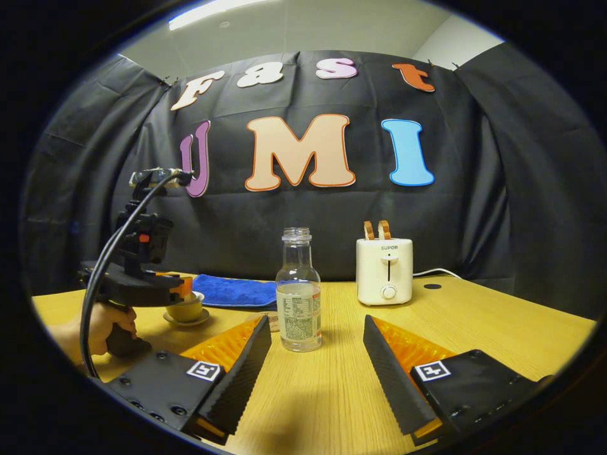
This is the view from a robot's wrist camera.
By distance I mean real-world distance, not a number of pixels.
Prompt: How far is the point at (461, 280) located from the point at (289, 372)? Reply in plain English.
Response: 652 mm

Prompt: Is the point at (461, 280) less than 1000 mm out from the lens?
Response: yes

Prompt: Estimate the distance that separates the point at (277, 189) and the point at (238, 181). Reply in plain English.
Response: Roughly 153 mm.

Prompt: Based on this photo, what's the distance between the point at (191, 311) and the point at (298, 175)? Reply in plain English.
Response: Looks like 534 mm.

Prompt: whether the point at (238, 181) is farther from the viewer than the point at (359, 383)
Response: yes

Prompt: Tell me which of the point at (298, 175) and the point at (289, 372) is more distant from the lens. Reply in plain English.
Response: The point at (298, 175), I'd say.

